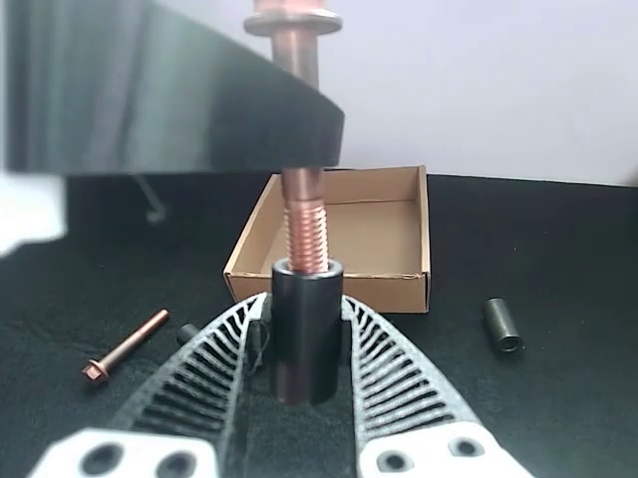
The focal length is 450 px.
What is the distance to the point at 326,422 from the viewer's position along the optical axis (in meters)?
0.29

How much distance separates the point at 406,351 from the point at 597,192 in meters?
0.42

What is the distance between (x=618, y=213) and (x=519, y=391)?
8.59 inches

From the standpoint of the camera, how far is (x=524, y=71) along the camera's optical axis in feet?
1.34

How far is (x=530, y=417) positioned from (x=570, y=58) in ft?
0.98

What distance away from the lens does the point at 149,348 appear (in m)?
0.38

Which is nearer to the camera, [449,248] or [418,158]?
[449,248]

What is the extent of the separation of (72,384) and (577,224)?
17.73 inches

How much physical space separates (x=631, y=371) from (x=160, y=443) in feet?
1.00

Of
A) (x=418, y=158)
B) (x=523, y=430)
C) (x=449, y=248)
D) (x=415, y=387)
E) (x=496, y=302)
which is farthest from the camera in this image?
(x=418, y=158)

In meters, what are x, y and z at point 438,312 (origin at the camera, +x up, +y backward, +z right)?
(-0.060, -0.352, 0.096)

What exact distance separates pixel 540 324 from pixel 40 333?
43.6cm

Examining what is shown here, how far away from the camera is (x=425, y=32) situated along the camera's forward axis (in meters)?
0.43

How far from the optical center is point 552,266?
368 millimetres

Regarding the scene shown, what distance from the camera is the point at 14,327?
448 mm

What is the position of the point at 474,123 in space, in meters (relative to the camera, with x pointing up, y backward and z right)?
(0.112, -0.456, 0.160)

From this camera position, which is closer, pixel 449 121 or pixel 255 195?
pixel 449 121

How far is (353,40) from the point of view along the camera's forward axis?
459 millimetres

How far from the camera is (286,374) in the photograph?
12.1cm

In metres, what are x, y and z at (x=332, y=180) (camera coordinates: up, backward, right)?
(0.056, -0.466, 0.019)

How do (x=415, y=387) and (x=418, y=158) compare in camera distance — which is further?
(x=418, y=158)

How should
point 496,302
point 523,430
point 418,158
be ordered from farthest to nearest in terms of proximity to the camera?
point 418,158
point 496,302
point 523,430

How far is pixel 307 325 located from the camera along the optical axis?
117 mm
